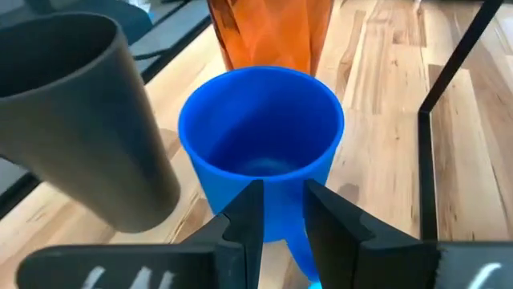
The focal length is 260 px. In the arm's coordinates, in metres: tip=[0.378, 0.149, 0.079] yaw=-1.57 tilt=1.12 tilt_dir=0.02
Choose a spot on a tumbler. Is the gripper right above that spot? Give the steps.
Tumbler: pixel (272, 32)
Going straight down, the gripper lands at: (286, 195)
Gap right in the picture ≈ -0.003 m
Gap up in the picture ≈ 0.100 m
Picture right, in the arm's axes = (cos(yaw), sin(yaw)) = (cos(-1.57), sin(-1.57)) = (0.001, -1.000)
Picture up, in the arm's axes = (-sin(yaw), cos(yaw)) = (1.000, 0.001)
Move = gap right × picture right + gap up × picture up = -0.003 × (0.001, -1.000) + 0.100 × (1.000, 0.001) = (0.100, 0.003) m
Target = tip + move = (0.378, 0.149) + (0.100, 0.003) = (0.478, 0.152) m
Length of the move = √(0.100² + 0.003²) = 0.100 m
Lined up (within 0.02 m)? 0.100 ≥ 0.02, so no
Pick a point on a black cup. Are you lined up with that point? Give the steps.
Black cup: pixel (80, 120)
Going straight down, the gripper lands at: (286, 195)
Gap right in the picture ≈ -0.088 m
Gap up in the picture ≈ 0.022 m
Picture right, in the arm's axes = (cos(yaw), sin(yaw)) = (cos(-1.57), sin(-1.57)) = (0.001, -1.000)
Picture up, in the arm's axes = (-sin(yaw), cos(yaw)) = (1.000, 0.001)
Move = gap right × picture right + gap up × picture up = -0.088 × (0.001, -1.000) + 0.022 × (1.000, 0.001) = (0.022, 0.088) m
Target = tip + move = (0.378, 0.149) + (0.022, 0.088) = (0.400, 0.237) m
Length of the move = √(0.022² + 0.088²) = 0.091 m
Lined up (within 0.02 m)? 0.091 ≥ 0.02, so no
